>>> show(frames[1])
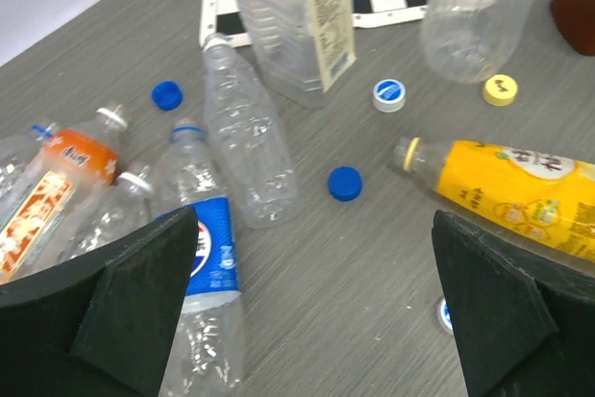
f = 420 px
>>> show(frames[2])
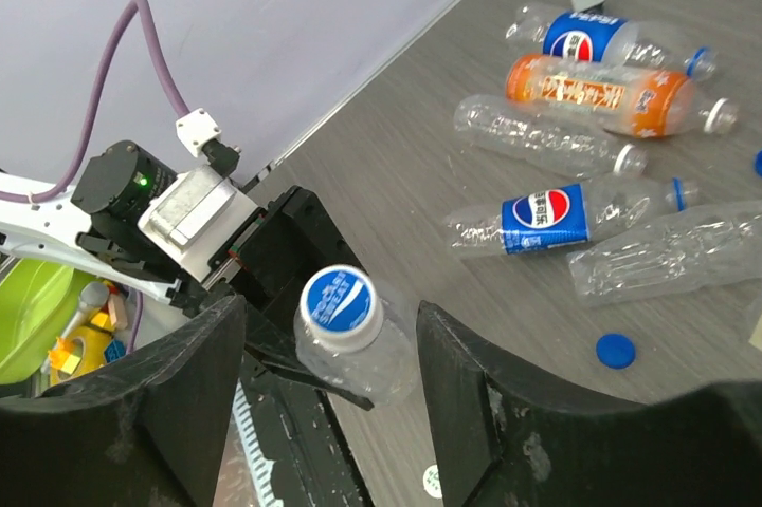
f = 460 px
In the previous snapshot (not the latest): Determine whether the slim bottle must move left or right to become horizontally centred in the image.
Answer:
right
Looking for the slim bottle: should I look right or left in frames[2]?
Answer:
right
